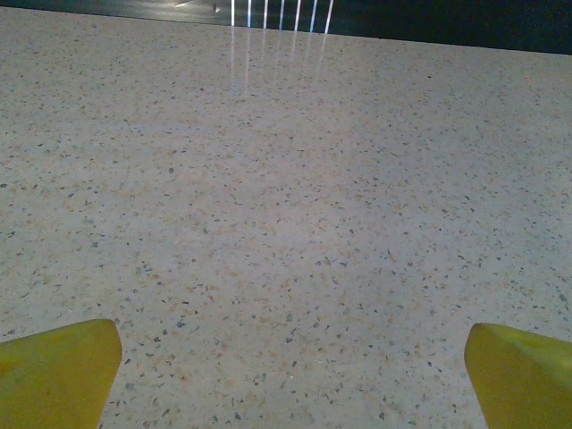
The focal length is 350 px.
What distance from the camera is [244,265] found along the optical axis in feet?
0.638

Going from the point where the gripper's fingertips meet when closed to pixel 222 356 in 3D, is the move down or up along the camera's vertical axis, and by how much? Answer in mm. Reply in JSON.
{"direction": "down", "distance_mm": 32}

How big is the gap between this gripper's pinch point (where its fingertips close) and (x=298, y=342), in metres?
0.082

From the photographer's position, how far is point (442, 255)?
21.5cm

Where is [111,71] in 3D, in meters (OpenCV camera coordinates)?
(-0.156, -0.127, 0.308)

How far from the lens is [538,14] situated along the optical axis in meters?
0.423

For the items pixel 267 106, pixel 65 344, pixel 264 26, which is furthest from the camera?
pixel 264 26

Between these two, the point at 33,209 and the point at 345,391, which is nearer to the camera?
the point at 345,391

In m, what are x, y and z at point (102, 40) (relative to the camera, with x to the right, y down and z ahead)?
(-0.183, -0.173, 0.343)

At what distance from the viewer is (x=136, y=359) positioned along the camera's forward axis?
15.6 centimetres

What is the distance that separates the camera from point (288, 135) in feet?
0.908

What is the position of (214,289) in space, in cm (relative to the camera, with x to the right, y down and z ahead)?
(-3.8, 4.0, 18.3)

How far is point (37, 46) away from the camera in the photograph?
1.061ft

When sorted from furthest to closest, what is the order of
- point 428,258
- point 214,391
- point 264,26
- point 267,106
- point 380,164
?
point 264,26, point 267,106, point 380,164, point 428,258, point 214,391

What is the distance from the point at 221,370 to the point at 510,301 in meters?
0.166

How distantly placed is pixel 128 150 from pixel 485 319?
25.0 centimetres

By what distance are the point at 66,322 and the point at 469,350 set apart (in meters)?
0.170

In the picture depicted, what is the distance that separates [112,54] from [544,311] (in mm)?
398

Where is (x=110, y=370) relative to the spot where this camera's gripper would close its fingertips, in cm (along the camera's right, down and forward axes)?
(-4.8, 0.7, -0.2)

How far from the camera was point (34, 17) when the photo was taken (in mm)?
360

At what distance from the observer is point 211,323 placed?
0.171m

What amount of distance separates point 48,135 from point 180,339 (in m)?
0.185

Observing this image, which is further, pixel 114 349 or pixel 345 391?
pixel 345 391

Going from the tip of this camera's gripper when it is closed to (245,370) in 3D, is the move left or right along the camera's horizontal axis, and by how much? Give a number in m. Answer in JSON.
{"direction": "left", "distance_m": 0.020}

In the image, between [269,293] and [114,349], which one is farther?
[269,293]

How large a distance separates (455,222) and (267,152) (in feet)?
0.462

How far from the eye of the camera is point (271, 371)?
160 millimetres
